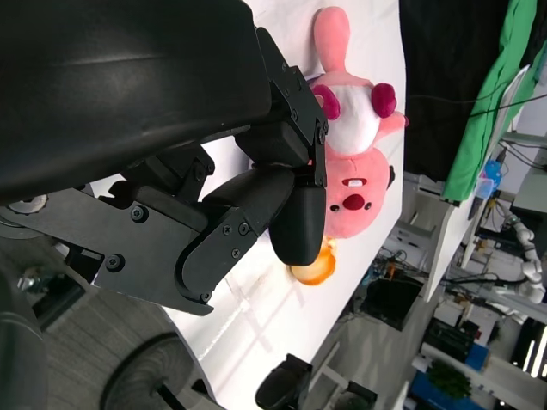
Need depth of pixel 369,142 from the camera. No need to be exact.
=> Pixel 369,142 sits about 0.35 metres away.
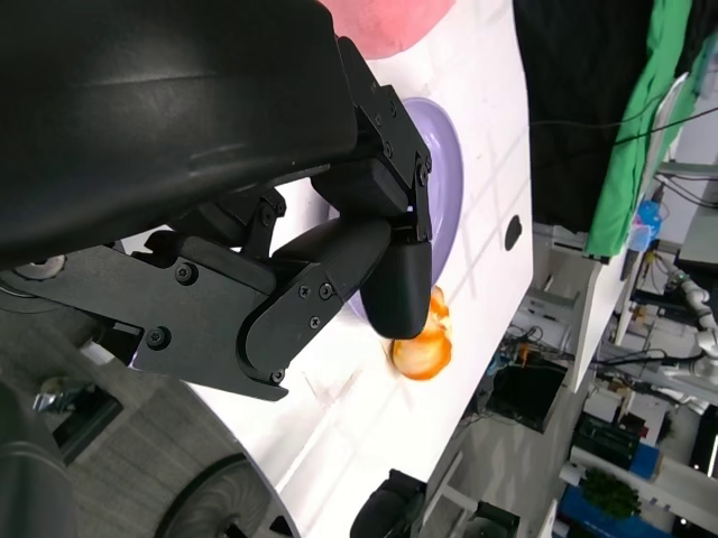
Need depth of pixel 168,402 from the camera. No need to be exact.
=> Pixel 168,402 sits about 1.00 metres away.
